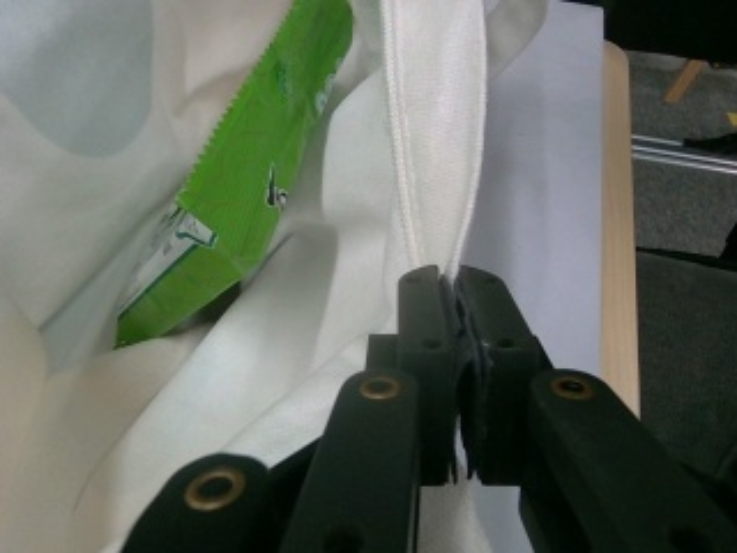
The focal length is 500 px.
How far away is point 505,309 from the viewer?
0.090 meters

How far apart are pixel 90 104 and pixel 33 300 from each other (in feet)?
0.286

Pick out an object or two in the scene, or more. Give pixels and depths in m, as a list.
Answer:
- strap [434,127]: 0.120 m

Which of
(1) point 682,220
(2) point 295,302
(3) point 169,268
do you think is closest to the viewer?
(3) point 169,268

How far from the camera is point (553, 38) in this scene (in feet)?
1.148

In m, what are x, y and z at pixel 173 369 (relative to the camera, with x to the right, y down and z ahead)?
(-0.079, 0.038, 0.207)

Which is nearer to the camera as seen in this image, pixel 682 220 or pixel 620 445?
pixel 620 445

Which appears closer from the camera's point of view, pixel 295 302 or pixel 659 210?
pixel 295 302

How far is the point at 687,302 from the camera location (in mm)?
341

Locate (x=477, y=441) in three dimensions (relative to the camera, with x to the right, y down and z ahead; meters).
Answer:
(0.018, 0.027, 0.080)

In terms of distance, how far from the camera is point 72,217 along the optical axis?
22.3cm

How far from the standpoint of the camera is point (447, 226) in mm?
122

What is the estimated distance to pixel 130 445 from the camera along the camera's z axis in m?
0.180

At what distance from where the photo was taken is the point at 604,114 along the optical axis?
0.325 meters

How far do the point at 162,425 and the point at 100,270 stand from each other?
97 mm

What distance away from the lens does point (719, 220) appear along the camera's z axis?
1088mm

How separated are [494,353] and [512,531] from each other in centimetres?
15.3
